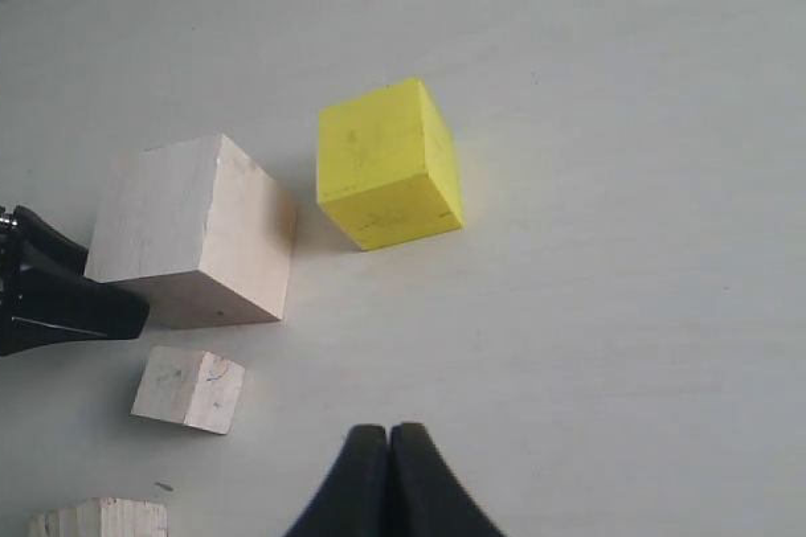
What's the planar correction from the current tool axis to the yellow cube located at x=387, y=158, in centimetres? Right 0.5 cm; up 2.3 cm
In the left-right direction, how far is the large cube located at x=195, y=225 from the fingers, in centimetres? Left 9.3 cm
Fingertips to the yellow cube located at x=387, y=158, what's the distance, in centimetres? 22.8 cm
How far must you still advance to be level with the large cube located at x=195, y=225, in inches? 8.8 in
